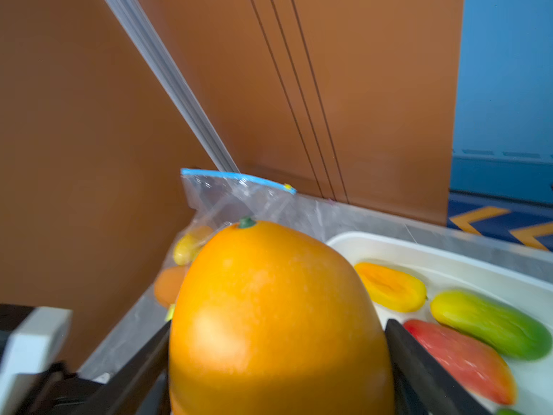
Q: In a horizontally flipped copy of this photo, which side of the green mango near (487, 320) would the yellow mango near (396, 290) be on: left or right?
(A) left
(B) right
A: B
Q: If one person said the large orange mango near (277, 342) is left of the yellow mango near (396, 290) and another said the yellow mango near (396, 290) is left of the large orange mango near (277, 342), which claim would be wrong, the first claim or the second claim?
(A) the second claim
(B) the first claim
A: A
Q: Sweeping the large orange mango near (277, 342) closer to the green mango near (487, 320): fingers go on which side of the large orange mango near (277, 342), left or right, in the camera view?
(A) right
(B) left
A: B
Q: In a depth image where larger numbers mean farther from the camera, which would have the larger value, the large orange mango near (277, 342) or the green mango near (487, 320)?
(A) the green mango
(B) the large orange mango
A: A
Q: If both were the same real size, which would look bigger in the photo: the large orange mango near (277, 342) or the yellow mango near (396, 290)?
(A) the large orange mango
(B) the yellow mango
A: A
